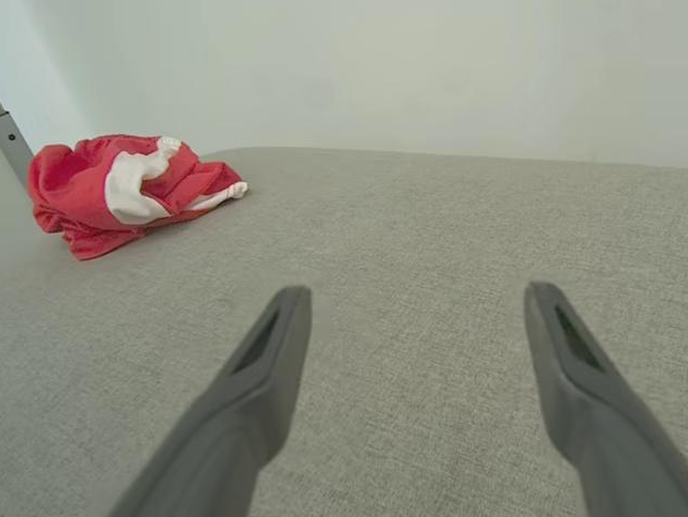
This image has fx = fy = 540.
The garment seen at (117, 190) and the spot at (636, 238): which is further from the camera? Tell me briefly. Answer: The garment seen at (117, 190), by depth.
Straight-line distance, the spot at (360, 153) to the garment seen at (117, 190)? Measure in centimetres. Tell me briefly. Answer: Just about 21 cm.
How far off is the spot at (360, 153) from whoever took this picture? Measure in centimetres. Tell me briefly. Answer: Its depth is about 52 cm.
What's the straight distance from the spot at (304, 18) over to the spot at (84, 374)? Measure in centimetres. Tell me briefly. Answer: They're about 55 cm apart.
